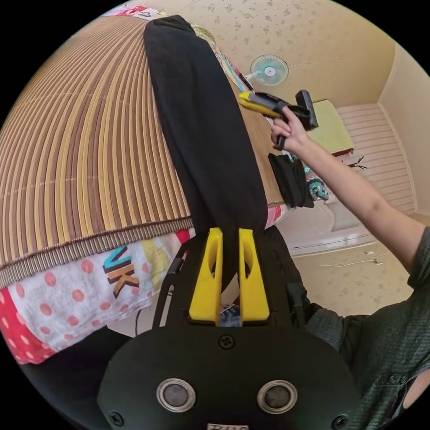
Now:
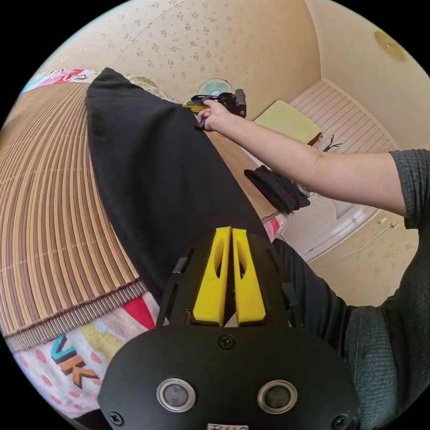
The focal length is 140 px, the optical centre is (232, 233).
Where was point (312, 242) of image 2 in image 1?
[301, 241]
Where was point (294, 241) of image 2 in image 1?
[286, 234]
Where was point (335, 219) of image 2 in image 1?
[329, 231]
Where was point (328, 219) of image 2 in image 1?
[323, 228]
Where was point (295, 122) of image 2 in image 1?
[334, 128]
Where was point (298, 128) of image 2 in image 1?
[334, 135]
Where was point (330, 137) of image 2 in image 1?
[360, 157]
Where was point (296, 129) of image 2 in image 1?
[331, 134]
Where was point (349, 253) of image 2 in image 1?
[328, 265]
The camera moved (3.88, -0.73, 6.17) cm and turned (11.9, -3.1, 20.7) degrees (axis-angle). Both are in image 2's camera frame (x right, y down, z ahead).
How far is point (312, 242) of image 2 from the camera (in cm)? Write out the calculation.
In image 1: (301, 241)
Lens distortion: too large to triangulate
Depth by eye: about 232.6 cm
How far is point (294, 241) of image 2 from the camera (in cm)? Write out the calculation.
In image 1: (286, 234)
Lens distortion: small
Without the rotation = (286, 234) rotated by (-11.9, 3.1, -20.7) degrees = (297, 242)
Disparity in x = 297 - 294 = 3 px, too small to triangulate
Depth by eye: about 247.6 cm
